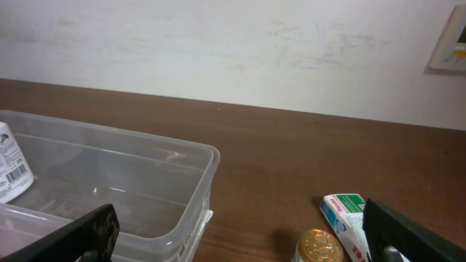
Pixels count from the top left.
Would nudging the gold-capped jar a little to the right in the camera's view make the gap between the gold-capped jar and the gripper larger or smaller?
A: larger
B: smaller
A
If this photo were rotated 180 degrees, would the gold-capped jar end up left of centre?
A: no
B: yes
B
